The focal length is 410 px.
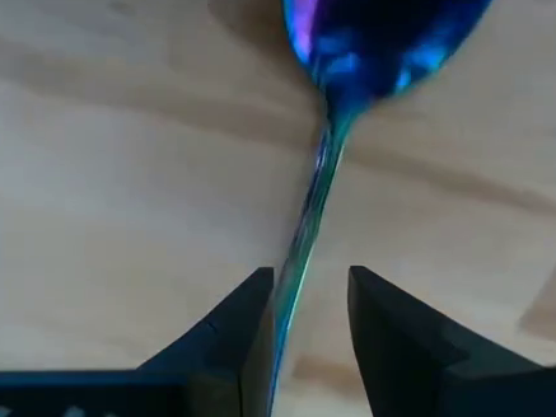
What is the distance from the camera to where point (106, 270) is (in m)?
0.135

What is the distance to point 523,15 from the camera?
0.319 ft

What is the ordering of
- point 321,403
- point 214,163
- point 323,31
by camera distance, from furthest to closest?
1. point 321,403
2. point 214,163
3. point 323,31

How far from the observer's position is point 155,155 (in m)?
0.117

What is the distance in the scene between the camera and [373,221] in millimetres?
122

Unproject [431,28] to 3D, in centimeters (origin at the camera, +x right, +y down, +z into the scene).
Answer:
(3.6, -4.2, 9.6)

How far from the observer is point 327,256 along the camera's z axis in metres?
0.128

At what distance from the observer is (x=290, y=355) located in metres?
0.146

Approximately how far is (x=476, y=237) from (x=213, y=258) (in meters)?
0.080

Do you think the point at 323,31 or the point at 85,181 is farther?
the point at 85,181

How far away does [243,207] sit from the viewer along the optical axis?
0.403ft

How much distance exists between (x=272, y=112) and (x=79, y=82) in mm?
52

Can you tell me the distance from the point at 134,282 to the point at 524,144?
12.4 centimetres

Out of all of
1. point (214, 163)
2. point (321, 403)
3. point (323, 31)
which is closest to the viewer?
point (323, 31)

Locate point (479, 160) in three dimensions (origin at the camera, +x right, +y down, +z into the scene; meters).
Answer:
(0.055, -0.013, 0.113)

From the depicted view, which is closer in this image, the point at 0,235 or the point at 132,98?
the point at 132,98

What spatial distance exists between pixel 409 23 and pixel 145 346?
0.133 meters

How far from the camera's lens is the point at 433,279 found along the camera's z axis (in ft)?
0.424

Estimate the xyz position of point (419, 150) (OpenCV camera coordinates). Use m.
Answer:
(0.038, -0.016, 0.112)

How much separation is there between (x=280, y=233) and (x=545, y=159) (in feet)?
0.248

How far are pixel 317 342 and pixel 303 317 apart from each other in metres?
0.012

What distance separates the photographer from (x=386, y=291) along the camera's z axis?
89 millimetres

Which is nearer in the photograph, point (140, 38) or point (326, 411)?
point (140, 38)
